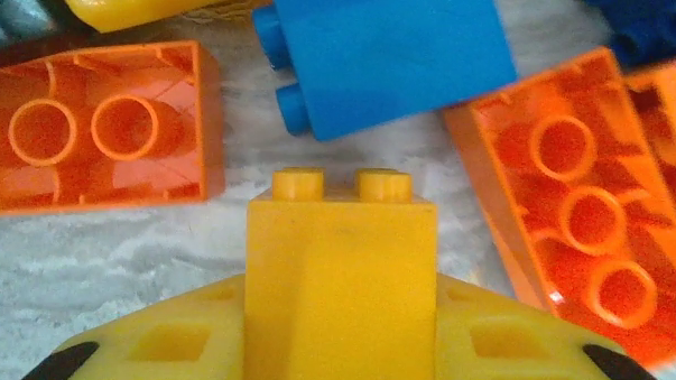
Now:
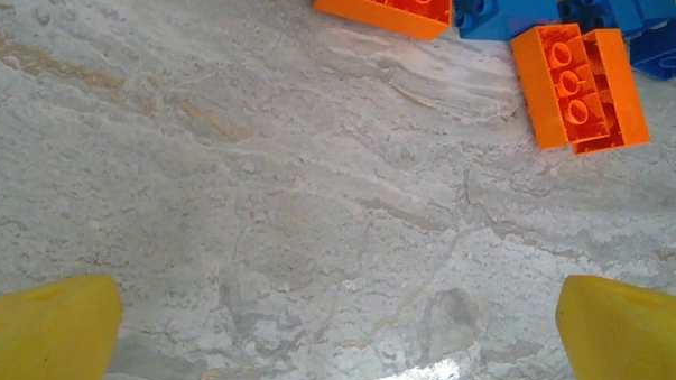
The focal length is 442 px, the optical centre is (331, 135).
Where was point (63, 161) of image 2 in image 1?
out of view
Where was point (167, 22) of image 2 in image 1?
out of view
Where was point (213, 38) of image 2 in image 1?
out of view
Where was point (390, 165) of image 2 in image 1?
out of view
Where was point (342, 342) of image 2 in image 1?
out of view
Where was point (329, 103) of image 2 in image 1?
out of view
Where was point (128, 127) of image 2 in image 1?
out of view
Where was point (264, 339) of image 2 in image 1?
out of view
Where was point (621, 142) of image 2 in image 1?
out of view
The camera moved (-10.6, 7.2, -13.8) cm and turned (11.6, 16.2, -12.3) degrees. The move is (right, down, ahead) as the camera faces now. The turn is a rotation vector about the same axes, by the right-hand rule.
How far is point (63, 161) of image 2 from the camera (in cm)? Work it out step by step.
In image 1: out of view, so can't triangulate
Estimated depth ≈ 16.3 cm
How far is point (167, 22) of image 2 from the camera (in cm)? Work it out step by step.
In image 1: out of view, so can't triangulate
Estimated depth ≈ 18.6 cm
